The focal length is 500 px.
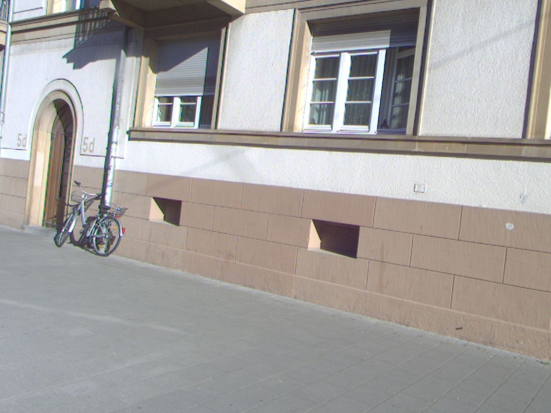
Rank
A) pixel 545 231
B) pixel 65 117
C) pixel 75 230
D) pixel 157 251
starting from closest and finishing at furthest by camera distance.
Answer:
pixel 545 231 → pixel 157 251 → pixel 75 230 → pixel 65 117

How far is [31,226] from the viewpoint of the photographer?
12.3 m

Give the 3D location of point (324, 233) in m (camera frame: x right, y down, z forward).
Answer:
(0.74, 0.38, 7.43)

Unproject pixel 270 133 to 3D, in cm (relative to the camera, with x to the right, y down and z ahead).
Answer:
(-5, -109, 784)

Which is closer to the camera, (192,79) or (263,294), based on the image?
(263,294)

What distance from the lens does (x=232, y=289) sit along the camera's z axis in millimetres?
7653

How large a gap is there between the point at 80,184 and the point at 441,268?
7897mm

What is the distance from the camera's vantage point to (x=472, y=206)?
5.79 metres

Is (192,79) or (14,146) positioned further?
(14,146)

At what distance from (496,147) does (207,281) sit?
483cm

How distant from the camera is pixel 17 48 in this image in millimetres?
13038

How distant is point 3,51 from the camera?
13.5 meters

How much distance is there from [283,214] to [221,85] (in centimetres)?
250

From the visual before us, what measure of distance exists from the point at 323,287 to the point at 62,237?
6.16 m

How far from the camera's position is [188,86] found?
9.44 m

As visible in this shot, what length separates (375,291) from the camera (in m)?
6.51

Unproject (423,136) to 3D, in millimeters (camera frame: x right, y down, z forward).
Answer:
(1887, -860, 6258)

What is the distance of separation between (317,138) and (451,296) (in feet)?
9.31

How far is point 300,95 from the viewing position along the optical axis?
7638 mm

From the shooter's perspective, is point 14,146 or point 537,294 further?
point 14,146

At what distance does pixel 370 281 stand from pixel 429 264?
0.87m

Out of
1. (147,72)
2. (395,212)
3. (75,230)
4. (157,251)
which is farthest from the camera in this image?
(75,230)

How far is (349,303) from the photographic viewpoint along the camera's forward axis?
6.76 metres
